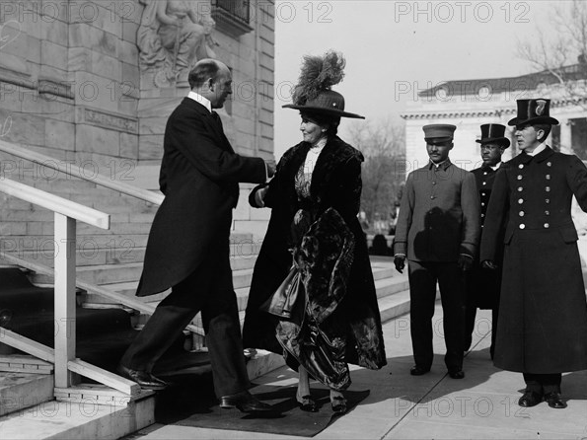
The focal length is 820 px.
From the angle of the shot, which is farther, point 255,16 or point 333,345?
point 255,16

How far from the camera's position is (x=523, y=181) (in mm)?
5796

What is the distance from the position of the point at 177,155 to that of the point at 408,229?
2801mm

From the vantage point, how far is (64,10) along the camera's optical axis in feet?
34.5

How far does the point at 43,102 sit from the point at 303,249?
602cm

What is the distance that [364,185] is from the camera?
228ft

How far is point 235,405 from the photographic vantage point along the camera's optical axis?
4692 millimetres

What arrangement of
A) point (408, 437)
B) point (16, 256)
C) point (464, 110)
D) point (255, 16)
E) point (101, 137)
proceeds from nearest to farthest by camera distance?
1. point (408, 437)
2. point (16, 256)
3. point (101, 137)
4. point (255, 16)
5. point (464, 110)

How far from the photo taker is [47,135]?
32.8 ft

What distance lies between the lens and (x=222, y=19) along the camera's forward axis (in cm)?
1492

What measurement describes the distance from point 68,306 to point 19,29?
6099 mm

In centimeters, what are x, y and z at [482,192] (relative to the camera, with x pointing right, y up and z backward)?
(173, 25, -748)

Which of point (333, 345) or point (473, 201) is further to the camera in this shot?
point (473, 201)

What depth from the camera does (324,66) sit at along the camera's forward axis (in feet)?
17.2

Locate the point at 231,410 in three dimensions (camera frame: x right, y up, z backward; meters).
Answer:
(-0.39, -1.19, -5.11)

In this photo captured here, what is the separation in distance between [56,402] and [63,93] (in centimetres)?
652

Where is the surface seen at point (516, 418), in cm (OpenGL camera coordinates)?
(141, -126, -518)

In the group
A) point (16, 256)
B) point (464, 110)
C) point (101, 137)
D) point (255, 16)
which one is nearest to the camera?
point (16, 256)

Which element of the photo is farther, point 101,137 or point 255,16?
point 255,16

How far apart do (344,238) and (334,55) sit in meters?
1.18

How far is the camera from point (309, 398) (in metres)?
5.21

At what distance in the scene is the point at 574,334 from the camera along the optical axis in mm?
5585

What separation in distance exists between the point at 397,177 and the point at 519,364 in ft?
215
